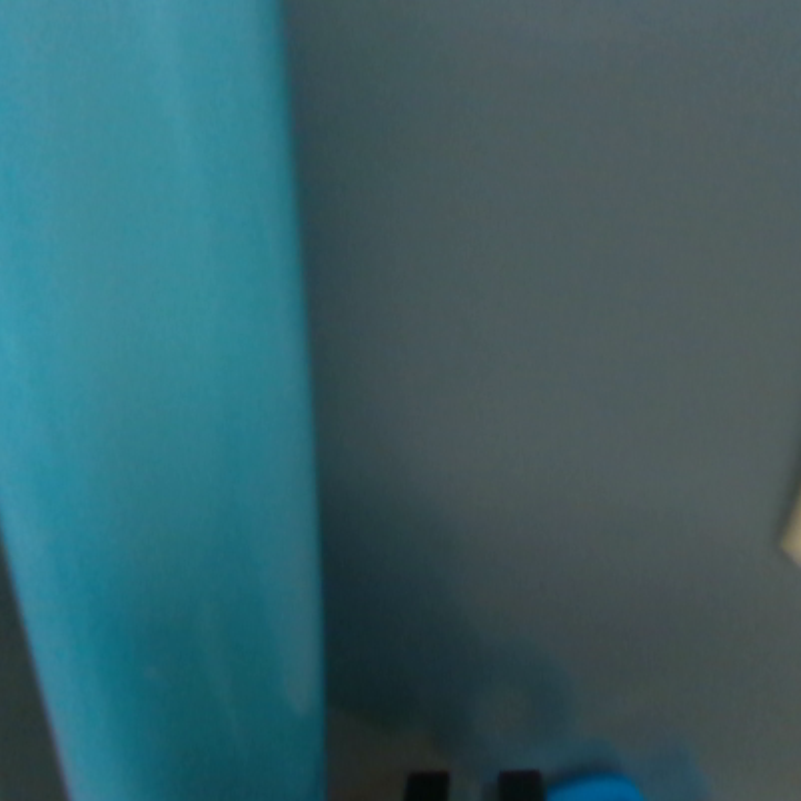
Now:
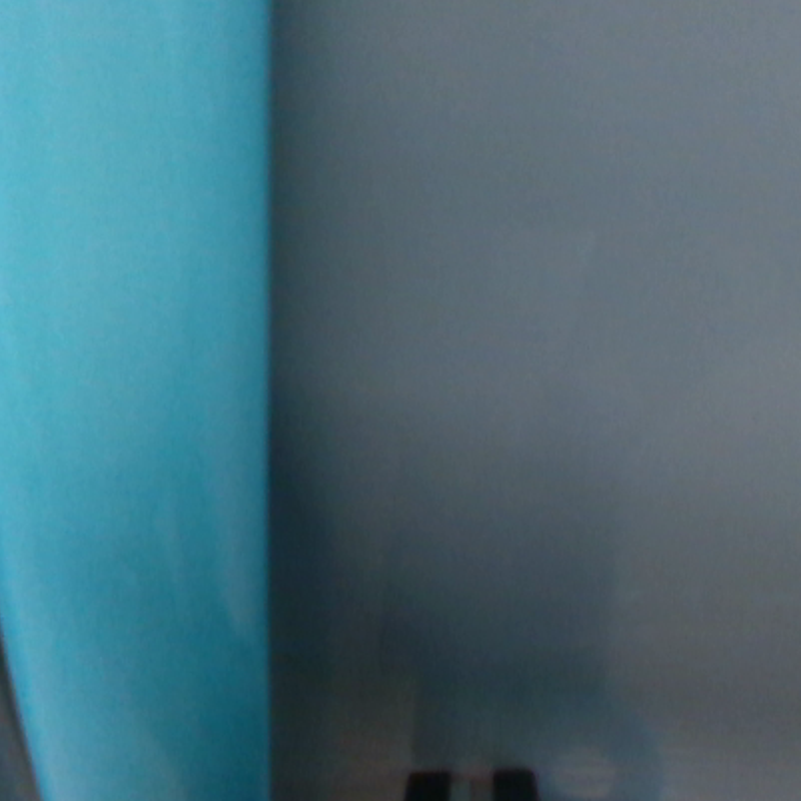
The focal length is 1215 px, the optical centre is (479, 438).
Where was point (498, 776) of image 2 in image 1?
on the gripper
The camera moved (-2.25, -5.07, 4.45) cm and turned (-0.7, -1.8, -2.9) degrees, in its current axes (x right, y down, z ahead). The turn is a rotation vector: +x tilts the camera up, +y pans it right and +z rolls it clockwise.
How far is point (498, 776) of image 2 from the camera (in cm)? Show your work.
In image 1: it moves with the camera, so can't triangulate
Estimated depth ≈ 14.8 cm
